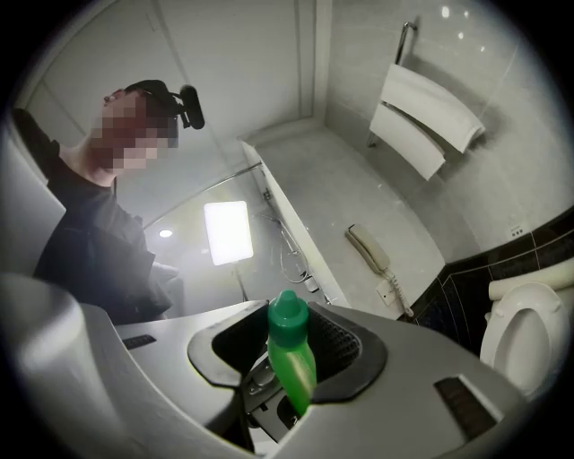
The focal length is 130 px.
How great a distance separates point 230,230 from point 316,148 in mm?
780

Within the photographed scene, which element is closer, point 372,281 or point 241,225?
point 372,281

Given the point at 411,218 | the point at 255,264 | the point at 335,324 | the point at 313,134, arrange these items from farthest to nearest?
1. the point at 255,264
2. the point at 313,134
3. the point at 411,218
4. the point at 335,324

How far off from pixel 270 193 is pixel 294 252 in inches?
20.66

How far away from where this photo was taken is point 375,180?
0.656 metres

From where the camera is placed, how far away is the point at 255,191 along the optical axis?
4.147 ft

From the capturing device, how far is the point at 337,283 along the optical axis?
0.485m

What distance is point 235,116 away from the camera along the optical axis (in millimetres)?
649

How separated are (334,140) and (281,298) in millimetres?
1027

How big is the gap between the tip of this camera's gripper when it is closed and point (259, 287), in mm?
1036

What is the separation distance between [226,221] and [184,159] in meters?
0.529

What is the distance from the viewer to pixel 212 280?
4.031 ft

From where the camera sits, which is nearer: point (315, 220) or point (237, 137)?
point (315, 220)

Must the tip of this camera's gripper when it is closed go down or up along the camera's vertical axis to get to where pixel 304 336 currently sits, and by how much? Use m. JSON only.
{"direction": "down", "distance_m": 0.033}

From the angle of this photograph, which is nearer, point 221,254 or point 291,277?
point 221,254

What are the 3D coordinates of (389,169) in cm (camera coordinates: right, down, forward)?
(54.8, -32.9, 60.2)

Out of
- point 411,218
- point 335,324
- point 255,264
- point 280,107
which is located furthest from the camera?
point 255,264

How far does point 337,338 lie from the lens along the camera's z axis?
0.203 feet

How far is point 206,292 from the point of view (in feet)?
3.907

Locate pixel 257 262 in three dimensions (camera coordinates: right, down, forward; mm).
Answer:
(-260, 268, 1100)

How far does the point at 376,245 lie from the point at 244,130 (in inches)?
39.39

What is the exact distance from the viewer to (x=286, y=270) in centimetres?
104.2

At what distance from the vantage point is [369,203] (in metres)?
0.603

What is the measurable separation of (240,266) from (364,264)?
961mm

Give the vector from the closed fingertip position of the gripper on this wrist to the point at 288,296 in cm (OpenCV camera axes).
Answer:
(0.7, -0.4, -1.2)

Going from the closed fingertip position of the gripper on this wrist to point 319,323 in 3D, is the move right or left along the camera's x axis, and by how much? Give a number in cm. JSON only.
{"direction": "right", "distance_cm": 2.8}

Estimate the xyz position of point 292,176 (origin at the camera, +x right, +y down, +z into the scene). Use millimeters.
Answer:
(21, -289, 693)
